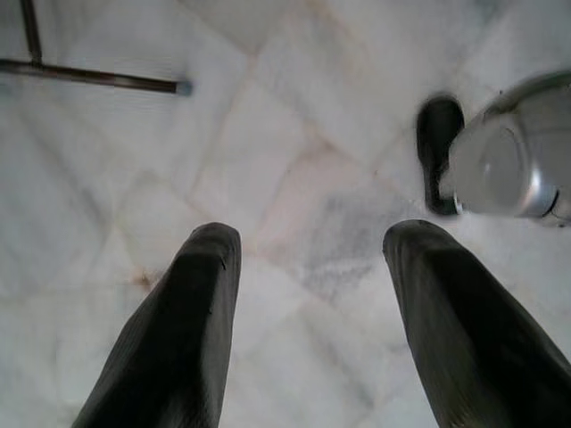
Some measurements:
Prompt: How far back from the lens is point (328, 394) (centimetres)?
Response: approx. 72.9 cm

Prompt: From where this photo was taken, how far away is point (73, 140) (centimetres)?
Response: approx. 75.8 cm

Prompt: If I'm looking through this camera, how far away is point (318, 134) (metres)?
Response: approx. 0.612 m

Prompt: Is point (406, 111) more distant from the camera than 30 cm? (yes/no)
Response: yes

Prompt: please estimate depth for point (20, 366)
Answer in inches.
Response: approx. 36.0 in

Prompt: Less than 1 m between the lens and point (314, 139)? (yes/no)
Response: yes

